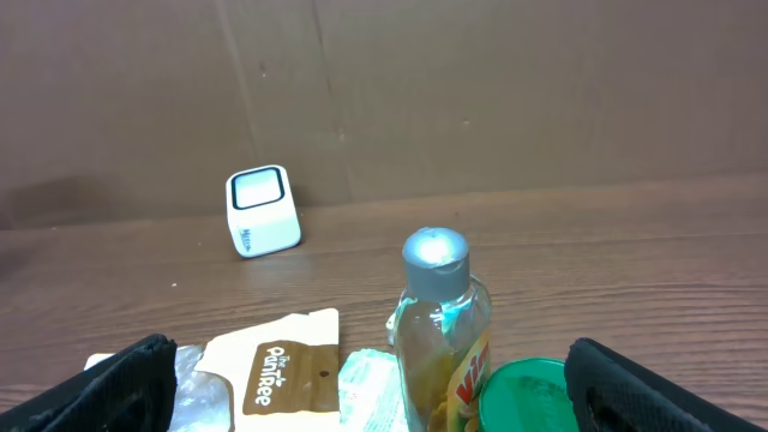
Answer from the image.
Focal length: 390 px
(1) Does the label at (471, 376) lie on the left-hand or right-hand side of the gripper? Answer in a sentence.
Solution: In the photo, the label at (471, 376) is found to the right of the gripper.
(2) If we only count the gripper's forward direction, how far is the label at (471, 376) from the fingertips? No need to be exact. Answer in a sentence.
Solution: The remaining forward travel before the fingers are even with the label at (471, 376) is 7 cm.
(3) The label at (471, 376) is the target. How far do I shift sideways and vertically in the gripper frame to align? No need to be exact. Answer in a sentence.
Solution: To line the gripper up with the label at (471, 376) in its own frame, it should move 5 cm to the right and 8 cm down.
